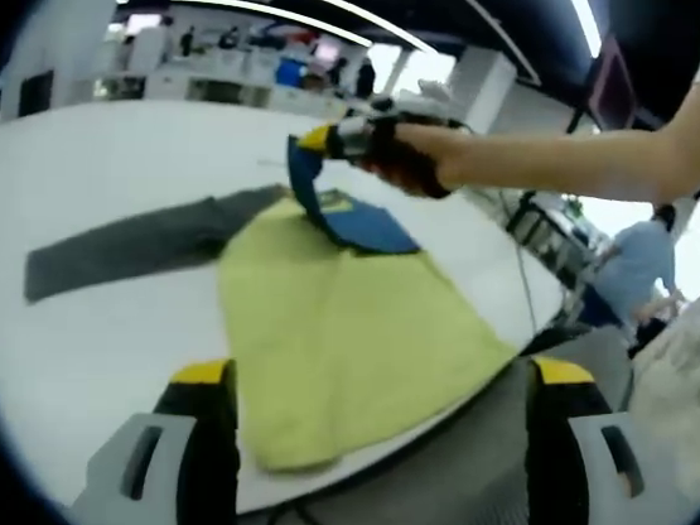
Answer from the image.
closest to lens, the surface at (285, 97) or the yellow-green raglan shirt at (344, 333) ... The yellow-green raglan shirt at (344, 333)
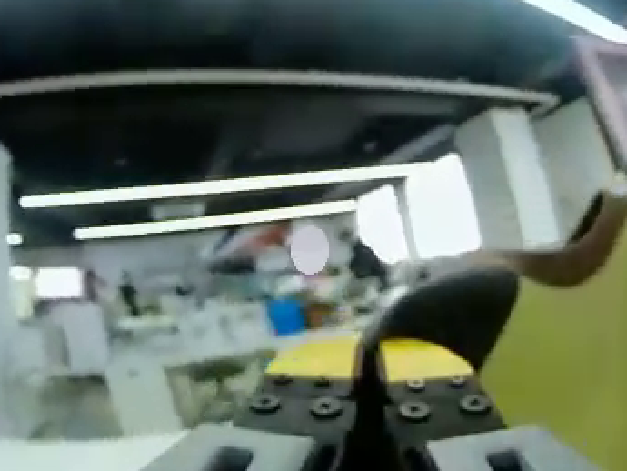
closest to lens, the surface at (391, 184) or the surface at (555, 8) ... The surface at (555, 8)
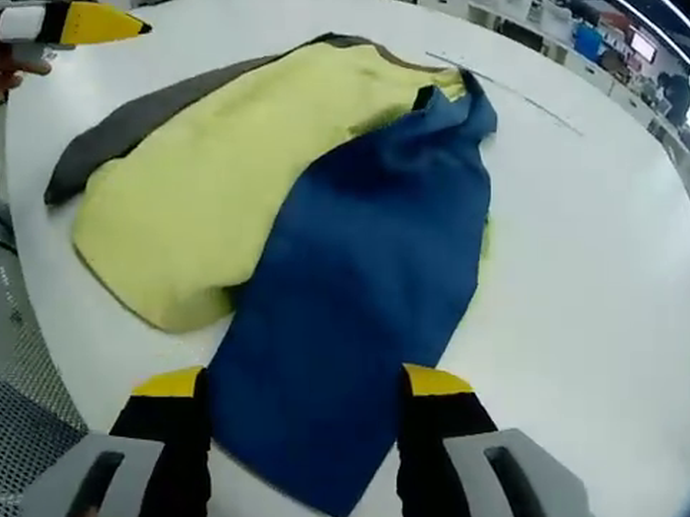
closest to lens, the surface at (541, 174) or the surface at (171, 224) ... The surface at (171, 224)
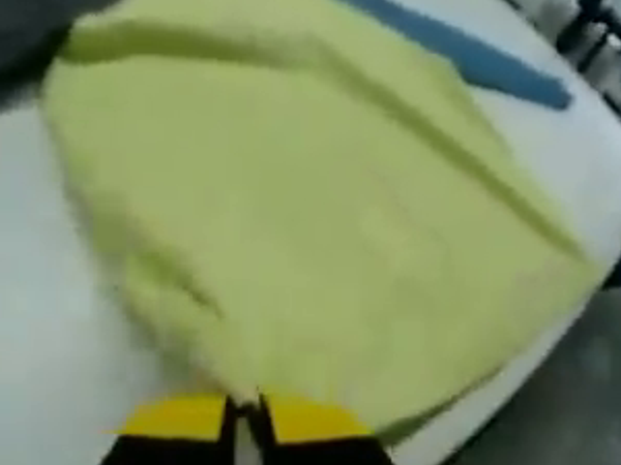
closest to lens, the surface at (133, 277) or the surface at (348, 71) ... The surface at (133, 277)
